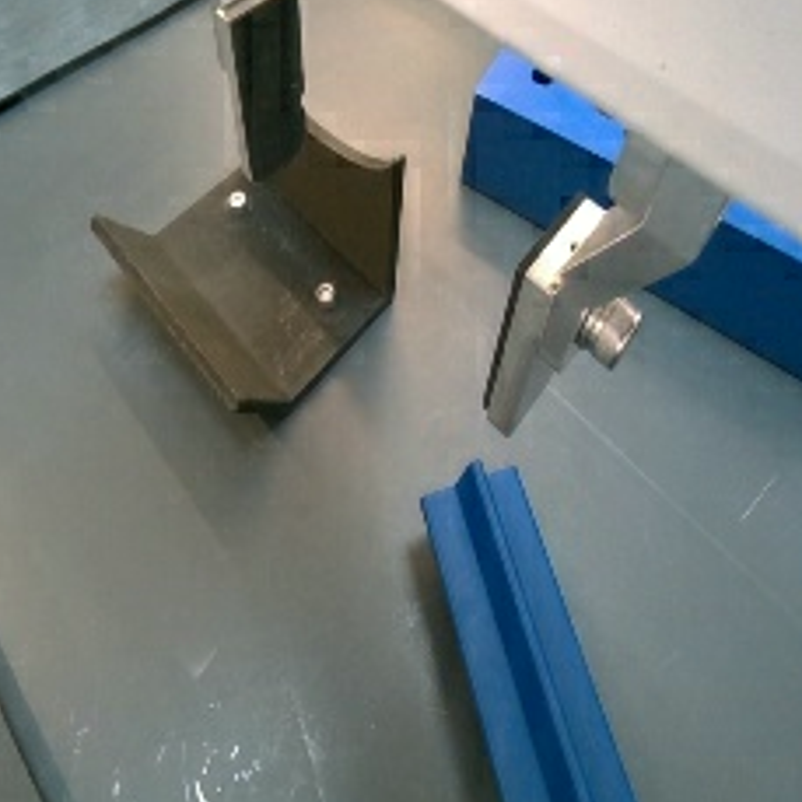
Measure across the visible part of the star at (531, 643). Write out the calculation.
Physical size: about 4.0 cm
Edges: (468, 665), (571, 631)
Size in pixels = sqrt((571 - 468)^2 + (665 - 631)^2) = 108 px
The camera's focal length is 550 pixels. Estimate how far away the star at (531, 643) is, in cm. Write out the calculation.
Depth = focal length * physical size / size in pixels = 550 * 4.0 / 108 = 20.4 cm
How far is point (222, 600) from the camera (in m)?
0.232
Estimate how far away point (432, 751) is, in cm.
20.9
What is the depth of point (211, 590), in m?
0.234
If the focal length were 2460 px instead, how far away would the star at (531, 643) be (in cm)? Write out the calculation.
Depth = focal length * physical size / size in pixels = 2460 * 4.0 / 108 = 91.1 cm
